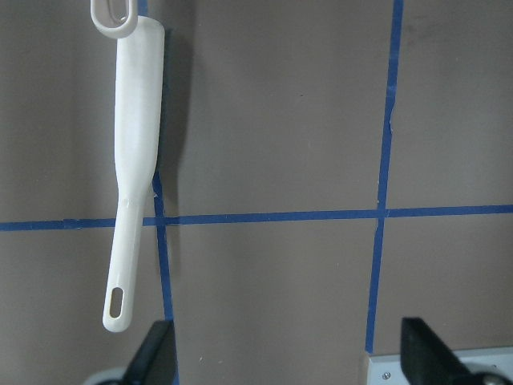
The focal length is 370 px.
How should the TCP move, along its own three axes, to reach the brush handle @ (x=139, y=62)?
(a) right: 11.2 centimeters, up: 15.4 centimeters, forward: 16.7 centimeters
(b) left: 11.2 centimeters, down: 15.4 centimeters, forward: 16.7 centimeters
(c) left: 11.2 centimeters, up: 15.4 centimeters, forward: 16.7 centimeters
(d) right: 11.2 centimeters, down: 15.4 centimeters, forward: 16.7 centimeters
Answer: c
